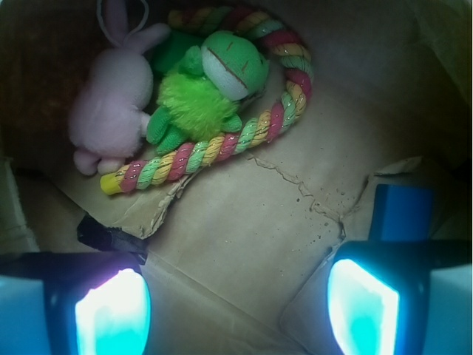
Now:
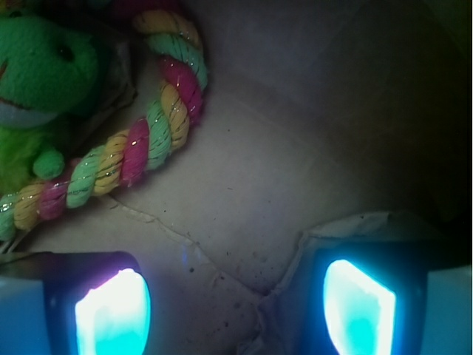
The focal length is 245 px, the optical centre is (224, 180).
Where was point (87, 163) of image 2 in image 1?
[251, 125]
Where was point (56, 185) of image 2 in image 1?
[232, 137]
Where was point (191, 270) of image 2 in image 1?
[298, 200]
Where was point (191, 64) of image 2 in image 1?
[308, 73]
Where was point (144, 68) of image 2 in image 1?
[271, 74]
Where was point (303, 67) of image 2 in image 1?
[369, 77]
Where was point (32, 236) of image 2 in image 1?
[196, 175]
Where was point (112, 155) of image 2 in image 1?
[266, 121]
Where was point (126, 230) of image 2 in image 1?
[259, 172]
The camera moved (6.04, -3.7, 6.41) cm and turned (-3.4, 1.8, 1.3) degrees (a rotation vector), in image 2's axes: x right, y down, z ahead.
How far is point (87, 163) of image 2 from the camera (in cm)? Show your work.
Match in image 1: (251, 125)
Lens distortion: small
Without the rotation = (251, 125) rotated by (3.4, -1.8, -1.3) degrees = (242, 109)
Shift in x = 242 - 87 = 155 px
Pixels from centre = 242 - 224 = 18 px
Depth = (focal length * move right - pixels from centre * move ahead) / shift = (245 * 6.04 - 18 * 6.41) / 155 = (1479.8 - 115.38) / 155 = 1364.42 / 155 = 8.8 cm
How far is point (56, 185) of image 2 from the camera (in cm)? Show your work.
Match in image 1: (232, 137)
Lens distortion: too large to triangulate
Depth: about 8.4 cm
